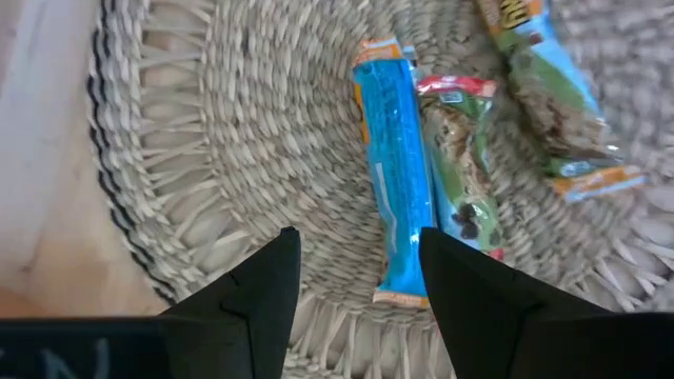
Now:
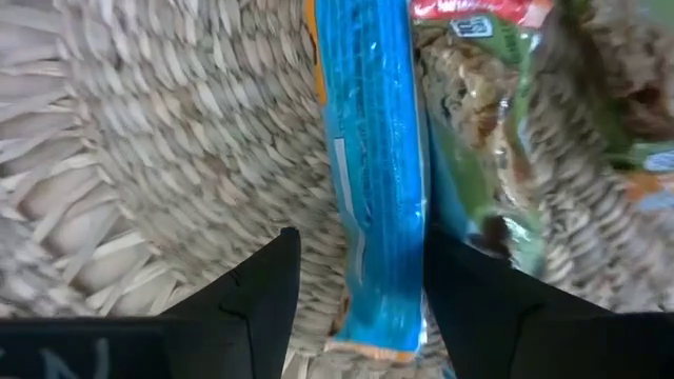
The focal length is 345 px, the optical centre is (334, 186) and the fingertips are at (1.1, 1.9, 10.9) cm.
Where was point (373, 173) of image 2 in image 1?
[399, 180]
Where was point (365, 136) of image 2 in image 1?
[394, 160]
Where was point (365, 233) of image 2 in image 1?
[397, 218]
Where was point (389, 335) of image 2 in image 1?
[412, 283]
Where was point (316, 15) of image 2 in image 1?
[362, 93]
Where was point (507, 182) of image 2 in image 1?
[472, 183]
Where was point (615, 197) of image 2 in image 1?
[553, 196]
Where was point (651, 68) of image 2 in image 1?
[552, 118]
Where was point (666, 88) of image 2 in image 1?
[562, 128]
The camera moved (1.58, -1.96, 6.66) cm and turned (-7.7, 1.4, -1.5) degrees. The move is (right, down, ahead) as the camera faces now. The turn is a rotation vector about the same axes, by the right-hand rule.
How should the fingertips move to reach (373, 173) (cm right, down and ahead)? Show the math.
Match in image 1: (399, 180)
Lens distortion: small
Without the rotation = (399, 180) rotated by (7.7, -1.4, 1.5) degrees = (392, 135)
Parallax in y = 135 − 173 = -38 px
Pixels from centre = 135 − 186 = -51 px
Depth = (focal length × move down − pixels from centre × move ahead) / parallax = (345 × (-1.96) − (-51) × 6.66) / (-38) = (-676.2 − (-339.66)) / (-38) = -336.54 / (-38) = 8.9 cm
Right of the camera = (x − centre x) × depth / focal length = (373 − 334) × 8.9 / 345 = 1.0 cm
Down from the camera = (y − centre y) × depth / focal length = (173 − 186) × 8.9 / 345 = -0.3 cm
Offset = (right, down, depth) − fingertips = (1.0, -0.3, 8.9) − (1.1, 1.9, 10.9) = (-0.1, -2.2, -2.0) cm
Would the fingertips close on that exact spot? no
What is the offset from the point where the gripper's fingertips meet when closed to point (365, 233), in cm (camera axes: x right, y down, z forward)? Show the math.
Match in image 1: (397, 218)
Lens distortion: small
Without the rotation = (397, 218) rotated by (7.7, -1.4, 1.5) degrees = (388, 173)
Parallax in y = 173 − 233 = -60 px
Pixels from centre = 173 − 186 = -13 px
Depth = (focal length × move down − pixels from centre × move ahead) / parallax = (345 × (-1.96) − (-13) × 6.66) / (-60) = (-676.2 − (-86.58)) / (-60) = -589.62 / (-60) = 9.8 cm
Right of the camera = (x − centre x) × depth / focal length = (365 − 334) × 9.8 / 345 = 0.9 cm
Down from the camera = (y − centre y) × depth / focal length = (233 − 186) × 9.8 / 345 = 1.3 cm
Offset = (right, down, depth) − fingertips = (0.9, 1.3, 9.8) − (1.1, 1.9, 10.9) = (-0.2, -0.6, -1.1) cm
Would the fingertips close on that exact spot? yes
